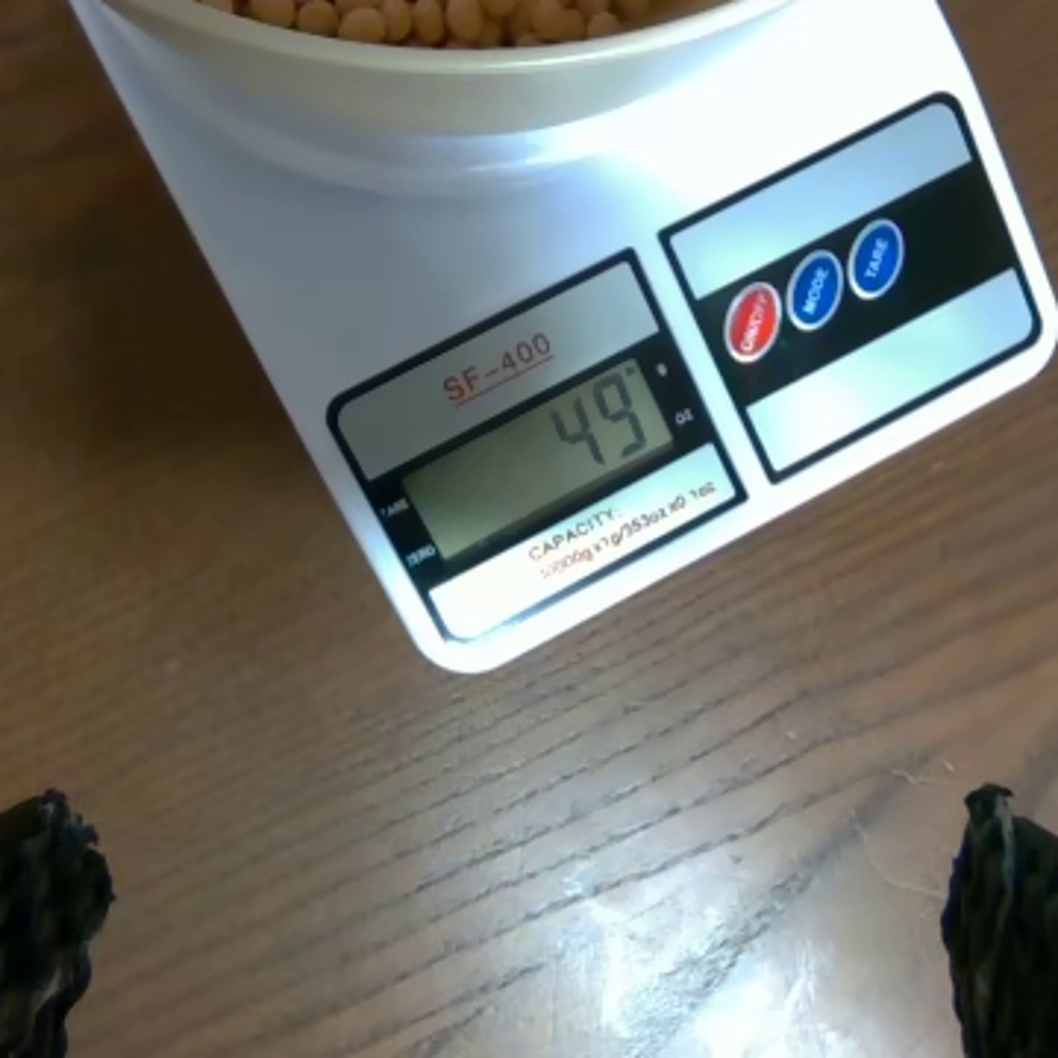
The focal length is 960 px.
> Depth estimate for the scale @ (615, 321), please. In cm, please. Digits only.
18.6
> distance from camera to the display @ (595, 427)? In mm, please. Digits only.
189
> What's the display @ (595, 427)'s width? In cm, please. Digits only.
1.8
